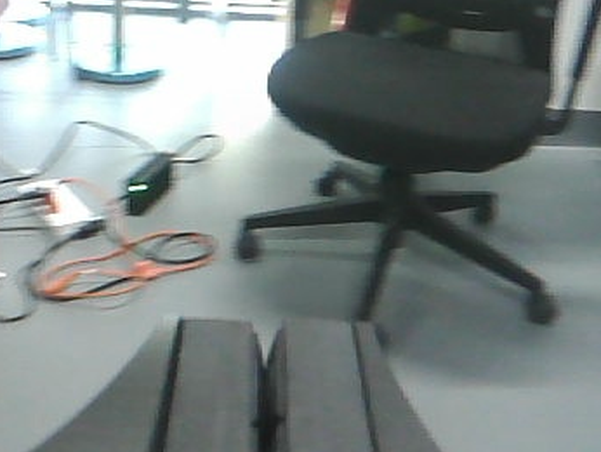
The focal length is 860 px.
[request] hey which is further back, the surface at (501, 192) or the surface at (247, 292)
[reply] The surface at (501, 192)
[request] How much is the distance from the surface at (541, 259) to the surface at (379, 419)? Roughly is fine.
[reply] 1.9 metres
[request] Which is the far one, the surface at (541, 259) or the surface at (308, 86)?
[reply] The surface at (541, 259)
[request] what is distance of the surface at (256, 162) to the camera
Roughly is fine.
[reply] 2.2 metres
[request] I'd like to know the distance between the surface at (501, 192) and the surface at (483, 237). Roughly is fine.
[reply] 0.3 metres
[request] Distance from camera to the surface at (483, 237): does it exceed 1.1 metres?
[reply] Yes
